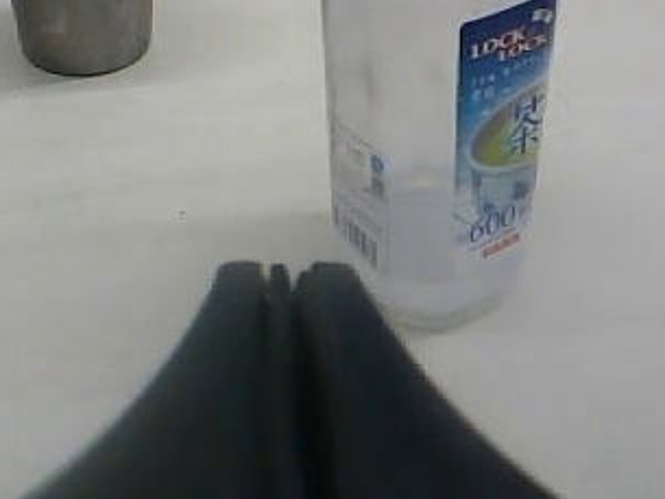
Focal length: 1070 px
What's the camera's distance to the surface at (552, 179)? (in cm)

44.2 centimetres from the camera.

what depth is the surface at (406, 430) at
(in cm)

That's 8.3 centimetres.

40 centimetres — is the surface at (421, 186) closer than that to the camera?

Yep

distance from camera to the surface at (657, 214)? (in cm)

I'd say 42.8 centimetres.

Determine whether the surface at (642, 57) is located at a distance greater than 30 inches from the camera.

Nope

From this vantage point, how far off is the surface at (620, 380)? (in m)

0.362 metres or so.

